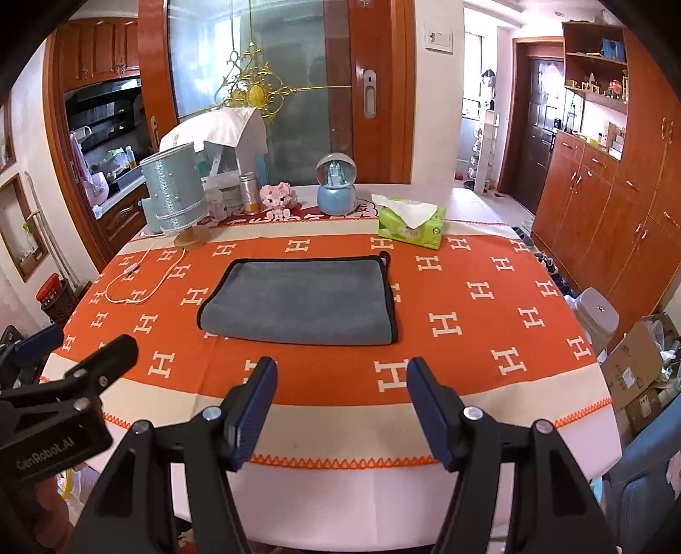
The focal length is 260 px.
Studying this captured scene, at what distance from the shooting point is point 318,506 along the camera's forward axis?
202 millimetres

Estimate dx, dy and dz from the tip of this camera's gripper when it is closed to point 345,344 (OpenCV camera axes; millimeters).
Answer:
(5, 32, 218)

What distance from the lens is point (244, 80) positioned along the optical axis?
578 millimetres

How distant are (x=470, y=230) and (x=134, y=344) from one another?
25.92 inches

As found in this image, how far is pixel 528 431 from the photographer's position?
0.067 meters

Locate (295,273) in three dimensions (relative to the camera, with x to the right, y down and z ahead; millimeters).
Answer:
(-81, -34, 451)

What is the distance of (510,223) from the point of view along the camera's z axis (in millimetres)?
2129

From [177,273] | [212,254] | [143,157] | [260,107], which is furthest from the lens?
[143,157]

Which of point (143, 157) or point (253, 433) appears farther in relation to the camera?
point (143, 157)

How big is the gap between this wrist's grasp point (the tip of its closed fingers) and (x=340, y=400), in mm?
189

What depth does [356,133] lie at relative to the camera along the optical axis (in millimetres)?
712

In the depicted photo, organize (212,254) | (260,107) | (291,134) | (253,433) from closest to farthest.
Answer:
(253,433)
(212,254)
(260,107)
(291,134)

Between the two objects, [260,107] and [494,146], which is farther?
[494,146]

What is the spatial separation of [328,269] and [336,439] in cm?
28.3

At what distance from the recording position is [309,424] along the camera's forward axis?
27.3 cm

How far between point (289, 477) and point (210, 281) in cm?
38.1

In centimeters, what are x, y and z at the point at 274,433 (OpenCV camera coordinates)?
(-7.8, 16.2, 26.4)

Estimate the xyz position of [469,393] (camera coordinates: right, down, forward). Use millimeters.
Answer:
(163, 128, 287)

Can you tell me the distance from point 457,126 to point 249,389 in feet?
2.932

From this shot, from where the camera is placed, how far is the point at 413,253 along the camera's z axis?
1.656 ft

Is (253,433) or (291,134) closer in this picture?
(253,433)

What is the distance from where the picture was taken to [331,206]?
61.1 cm

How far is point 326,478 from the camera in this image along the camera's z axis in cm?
22.6

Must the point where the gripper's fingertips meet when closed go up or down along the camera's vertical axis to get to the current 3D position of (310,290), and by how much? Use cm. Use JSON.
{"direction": "up", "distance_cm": 4.0}

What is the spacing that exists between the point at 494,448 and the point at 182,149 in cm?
62.2

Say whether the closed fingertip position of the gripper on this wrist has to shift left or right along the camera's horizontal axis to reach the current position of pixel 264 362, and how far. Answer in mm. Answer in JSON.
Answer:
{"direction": "left", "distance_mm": 36}

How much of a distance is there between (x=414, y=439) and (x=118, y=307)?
610 millimetres
